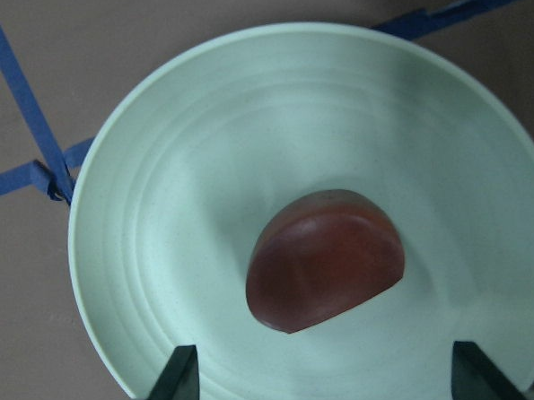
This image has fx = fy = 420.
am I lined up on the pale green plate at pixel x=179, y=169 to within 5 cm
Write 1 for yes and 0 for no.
0

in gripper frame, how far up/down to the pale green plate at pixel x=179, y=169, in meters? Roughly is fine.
0.07 m up

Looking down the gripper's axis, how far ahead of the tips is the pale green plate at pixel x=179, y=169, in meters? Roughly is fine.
0.03 m

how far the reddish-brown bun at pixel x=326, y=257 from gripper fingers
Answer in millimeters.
41 mm

